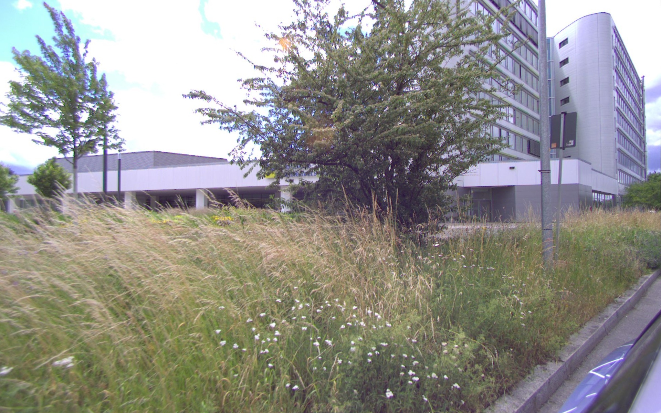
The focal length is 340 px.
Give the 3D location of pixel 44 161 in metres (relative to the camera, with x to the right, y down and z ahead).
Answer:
(-25.91, -3.63, 31.40)

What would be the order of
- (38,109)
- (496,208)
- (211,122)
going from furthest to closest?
(496,208) > (38,109) > (211,122)

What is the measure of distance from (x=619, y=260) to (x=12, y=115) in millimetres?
15361

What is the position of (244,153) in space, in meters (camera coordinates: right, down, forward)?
(-1.94, -1.12, 8.14)

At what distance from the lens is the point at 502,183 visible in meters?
33.9

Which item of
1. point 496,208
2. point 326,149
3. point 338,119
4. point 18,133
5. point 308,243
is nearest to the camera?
point 338,119

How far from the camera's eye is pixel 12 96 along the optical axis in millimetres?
10531

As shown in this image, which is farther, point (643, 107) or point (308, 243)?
point (643, 107)

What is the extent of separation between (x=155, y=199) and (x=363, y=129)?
49.3 m

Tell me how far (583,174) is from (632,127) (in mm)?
48643

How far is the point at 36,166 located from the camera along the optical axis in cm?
3111

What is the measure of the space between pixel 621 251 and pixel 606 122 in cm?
6102

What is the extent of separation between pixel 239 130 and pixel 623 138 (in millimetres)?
72383

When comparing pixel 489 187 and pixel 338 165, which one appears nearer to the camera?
pixel 338 165

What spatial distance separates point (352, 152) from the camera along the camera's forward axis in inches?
245

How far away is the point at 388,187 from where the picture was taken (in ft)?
24.2

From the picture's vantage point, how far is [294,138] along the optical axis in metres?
7.22

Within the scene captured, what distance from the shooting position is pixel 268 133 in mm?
6714

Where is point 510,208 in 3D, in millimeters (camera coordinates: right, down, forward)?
(18475, 607, 34207)

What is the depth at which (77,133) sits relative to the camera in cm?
1040

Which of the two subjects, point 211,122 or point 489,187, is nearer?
point 211,122

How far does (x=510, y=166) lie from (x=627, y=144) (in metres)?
43.8

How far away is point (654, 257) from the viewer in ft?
24.2
